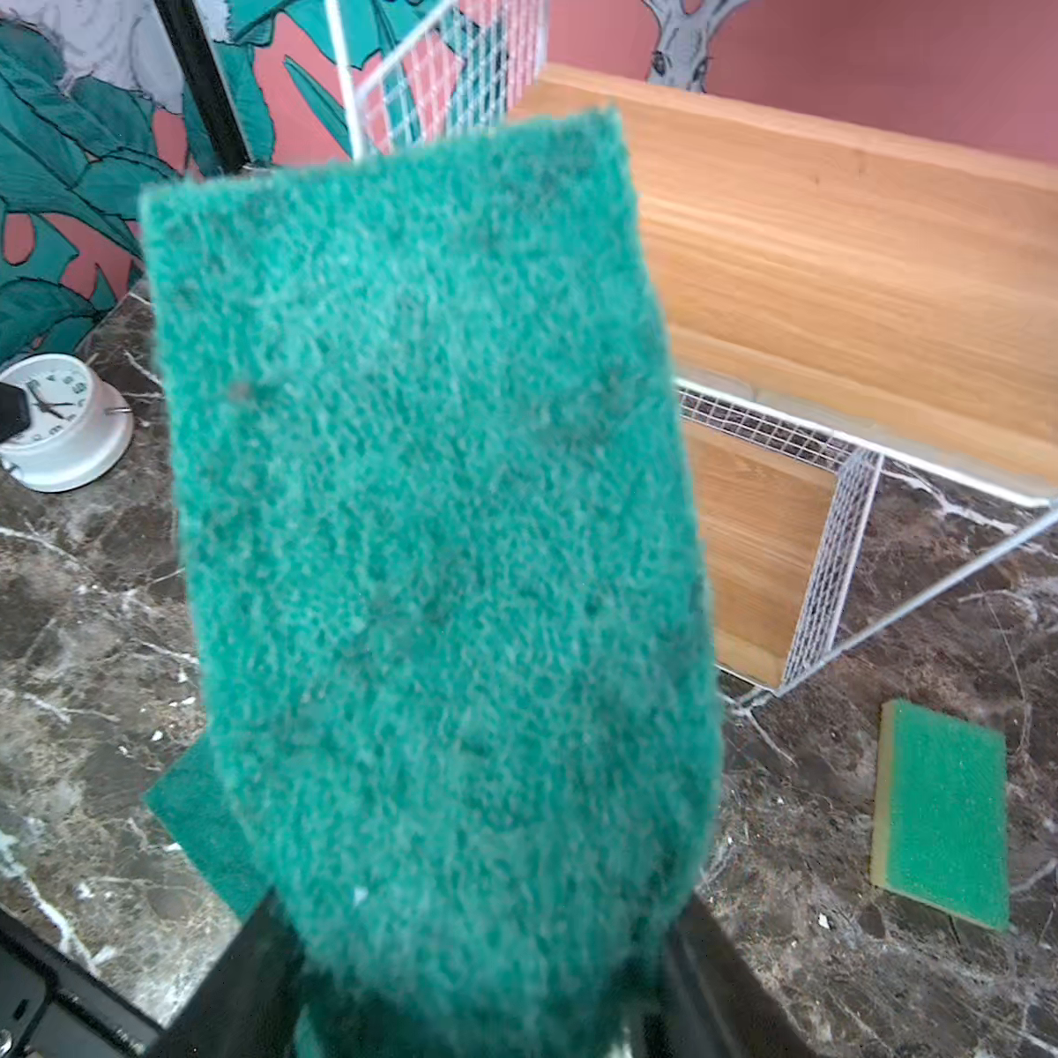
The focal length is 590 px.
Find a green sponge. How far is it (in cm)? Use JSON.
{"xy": [431, 460], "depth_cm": 7.5}
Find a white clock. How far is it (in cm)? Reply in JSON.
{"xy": [72, 443], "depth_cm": 51.7}
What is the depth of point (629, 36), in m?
0.508
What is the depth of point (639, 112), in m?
0.335
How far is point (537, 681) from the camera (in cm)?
7.2
